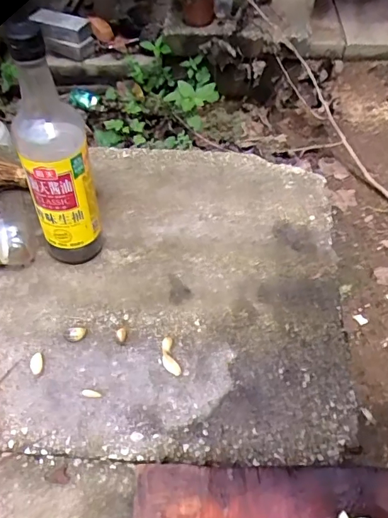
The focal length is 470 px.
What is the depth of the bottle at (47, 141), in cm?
50.0
